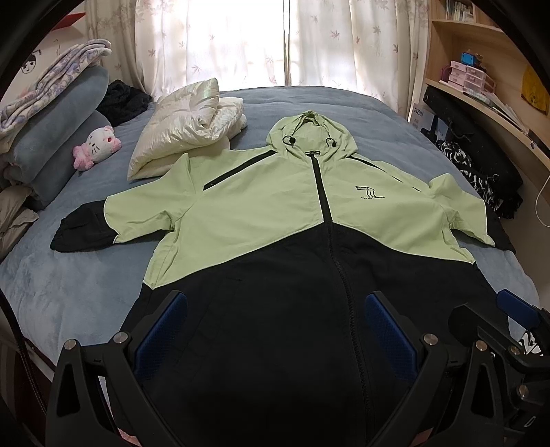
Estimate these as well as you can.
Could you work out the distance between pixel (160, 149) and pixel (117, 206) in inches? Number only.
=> 6.5
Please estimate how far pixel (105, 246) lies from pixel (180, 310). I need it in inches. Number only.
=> 13.6
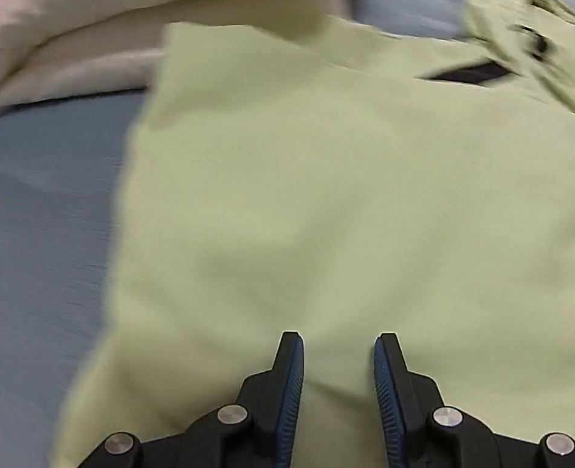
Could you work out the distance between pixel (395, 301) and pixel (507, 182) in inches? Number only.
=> 3.2
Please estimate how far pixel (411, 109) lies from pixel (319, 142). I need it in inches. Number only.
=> 2.1
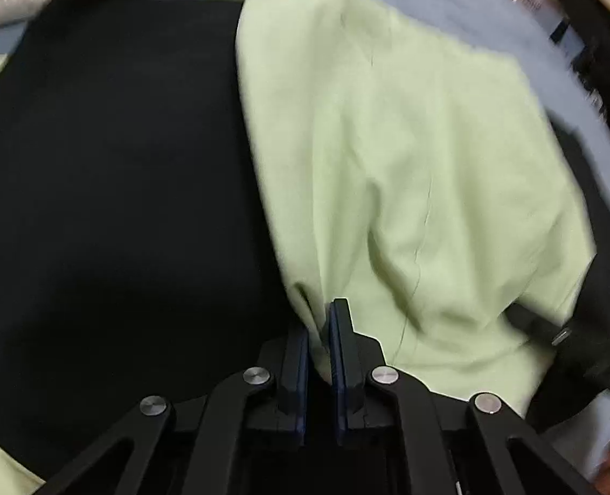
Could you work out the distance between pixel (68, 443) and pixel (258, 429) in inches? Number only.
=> 3.0
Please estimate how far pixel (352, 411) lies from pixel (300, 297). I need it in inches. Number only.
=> 1.8
